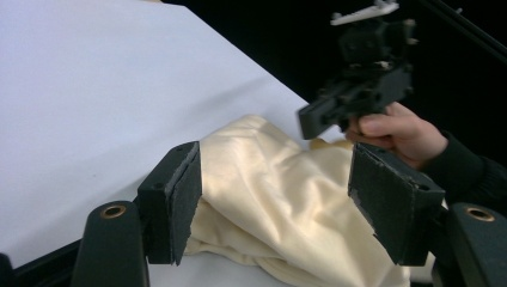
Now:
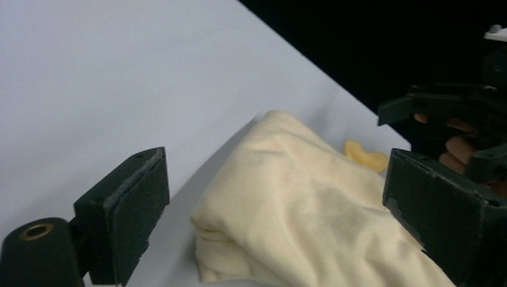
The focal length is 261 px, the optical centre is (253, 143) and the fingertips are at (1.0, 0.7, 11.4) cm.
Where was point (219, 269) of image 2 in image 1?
[195, 235]
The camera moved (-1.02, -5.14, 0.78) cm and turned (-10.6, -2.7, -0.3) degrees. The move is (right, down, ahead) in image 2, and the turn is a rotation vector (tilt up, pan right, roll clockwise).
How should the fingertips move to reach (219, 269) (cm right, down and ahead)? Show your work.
In image 1: (195, 235)
Lens distortion: small
Without the rotation = (195, 235) rotated by (10.6, 2.7, 0.3) degrees = (210, 183)
Disparity in y = 183 - 269 = -86 px
Pixels from centre = 183 - 143 = 40 px
Depth = (focal length · move down - pixels from centre · move ahead) / disparity = (261 · (-5.14) - 40 · 0.78) / (-86) = (-1341.54 - 31.2) / (-86) = -1372.74 / (-86) = 16.0 cm
Right of the camera = (x - centre x) · depth / focal length = (219 - 253) · 16.0 / 261 = -2.1 cm
Down from the camera = (y - centre y) · depth / focal length = (269 - 143) · 16.0 / 261 = 7.7 cm
Offset = (right, down, depth) - fingertips = (-2.1, 7.7, 16.0) - (1.0, 0.7, 11.4) = (-3.1, 7.0, 4.6) cm
Is that point where the fingertips would close? no
